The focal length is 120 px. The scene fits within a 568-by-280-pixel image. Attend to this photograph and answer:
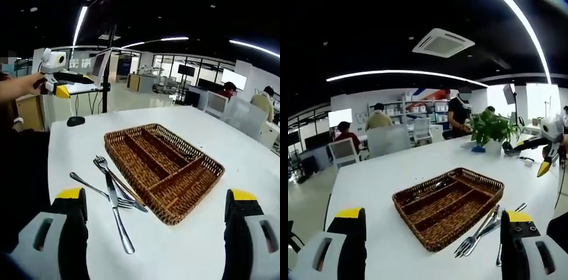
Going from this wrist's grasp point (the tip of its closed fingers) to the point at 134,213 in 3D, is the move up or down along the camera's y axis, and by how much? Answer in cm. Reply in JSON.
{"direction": "down", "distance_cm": 11.7}

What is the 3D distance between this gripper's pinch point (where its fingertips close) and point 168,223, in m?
0.168

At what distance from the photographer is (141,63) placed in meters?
5.696

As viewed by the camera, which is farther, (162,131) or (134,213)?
(162,131)

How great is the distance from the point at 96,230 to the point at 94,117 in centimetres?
58.8

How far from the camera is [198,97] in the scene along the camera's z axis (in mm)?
4025

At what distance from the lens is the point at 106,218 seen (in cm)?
22.0

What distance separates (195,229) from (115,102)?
12.901 ft

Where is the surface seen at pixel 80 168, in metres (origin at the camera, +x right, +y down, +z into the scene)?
(-0.186, 0.089, 0.340)

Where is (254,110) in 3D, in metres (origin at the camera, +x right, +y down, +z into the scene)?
(1.079, -0.276, 0.763)

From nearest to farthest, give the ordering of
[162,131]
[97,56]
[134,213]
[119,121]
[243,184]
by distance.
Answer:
[134,213], [243,184], [162,131], [119,121], [97,56]

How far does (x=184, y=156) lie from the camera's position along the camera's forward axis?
1.381 ft

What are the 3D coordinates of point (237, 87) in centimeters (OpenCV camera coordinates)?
(235.0, -130.4, 211.3)

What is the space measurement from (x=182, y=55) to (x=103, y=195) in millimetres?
6535

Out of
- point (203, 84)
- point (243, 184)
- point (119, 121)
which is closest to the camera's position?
point (243, 184)

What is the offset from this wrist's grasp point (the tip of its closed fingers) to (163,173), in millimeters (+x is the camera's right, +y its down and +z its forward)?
(36, 40, 199)

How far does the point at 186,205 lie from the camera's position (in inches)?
10.39

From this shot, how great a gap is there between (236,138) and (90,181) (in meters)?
0.874

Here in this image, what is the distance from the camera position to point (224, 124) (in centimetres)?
83.9

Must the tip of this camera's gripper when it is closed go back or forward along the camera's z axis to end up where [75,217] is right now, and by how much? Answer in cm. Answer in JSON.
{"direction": "back", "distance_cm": 6.4}

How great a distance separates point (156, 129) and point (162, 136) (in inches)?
1.75

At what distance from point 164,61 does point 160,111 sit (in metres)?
5.946

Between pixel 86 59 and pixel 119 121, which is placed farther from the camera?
pixel 86 59

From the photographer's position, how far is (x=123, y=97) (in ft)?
14.118

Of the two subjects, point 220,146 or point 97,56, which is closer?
point 220,146

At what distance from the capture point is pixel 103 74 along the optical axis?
631mm

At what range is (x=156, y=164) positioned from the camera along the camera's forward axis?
1.137ft
